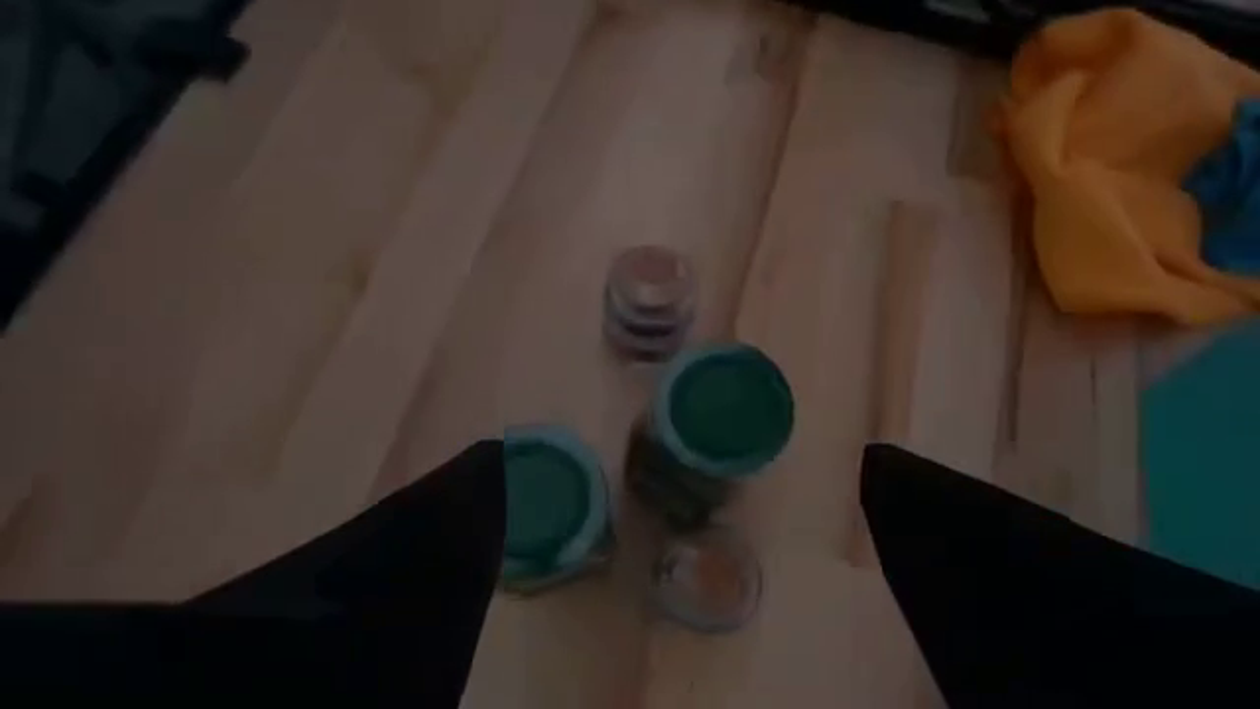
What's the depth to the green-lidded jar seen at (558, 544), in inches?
It's about 7.1 inches away.

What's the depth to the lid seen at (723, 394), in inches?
It's about 7.8 inches away.

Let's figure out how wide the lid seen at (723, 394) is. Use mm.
Approximately 42 millimeters.

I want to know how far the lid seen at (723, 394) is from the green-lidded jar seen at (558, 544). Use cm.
Straight line: 6.6 centimeters.

